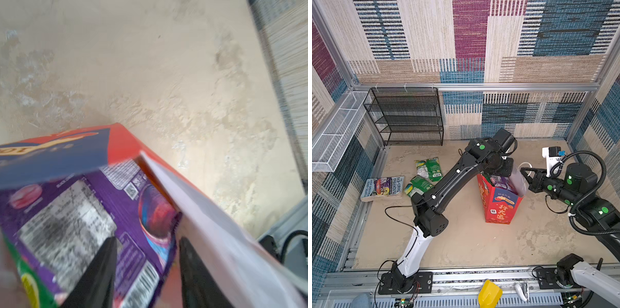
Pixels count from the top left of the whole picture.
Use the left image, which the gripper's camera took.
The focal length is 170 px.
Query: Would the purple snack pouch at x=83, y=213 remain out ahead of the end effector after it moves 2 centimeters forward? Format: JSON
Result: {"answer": true}
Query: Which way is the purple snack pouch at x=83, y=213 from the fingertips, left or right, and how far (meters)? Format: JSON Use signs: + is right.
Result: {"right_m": -0.044}
